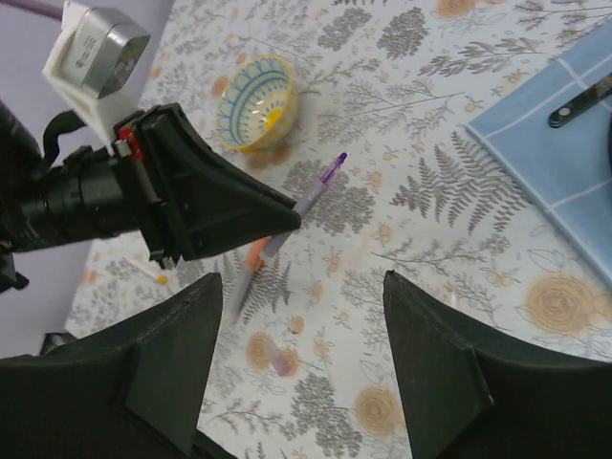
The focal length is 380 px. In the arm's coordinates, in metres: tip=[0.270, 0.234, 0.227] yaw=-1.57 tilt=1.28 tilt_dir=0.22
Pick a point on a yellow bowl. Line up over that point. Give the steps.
Yellow bowl: at (258, 104)
Where the gripper would land: (454, 326)
Gap right in the image ≈ -0.207 m
Gap up in the image ≈ 0.296 m
Image right, in the arm's axes = (cos(yaw), sin(yaw)) = (cos(-1.57), sin(-1.57)) = (0.001, -1.000)
Image up, in the arm's axes = (-sin(yaw), cos(yaw)) = (1.000, 0.001)
Move = gap right × image right + gap up × image up = -0.207 × (0.001, -1.000) + 0.296 × (1.000, 0.001) = (0.296, 0.207) m
Target = tip + move = (0.270, 0.234) + (0.296, 0.207) = (0.566, 0.441) m
Distance to move = √(0.296² + 0.207²) = 0.361 m
Already lined up (within 0.02 m)? 0.361 ≥ 0.02, so no
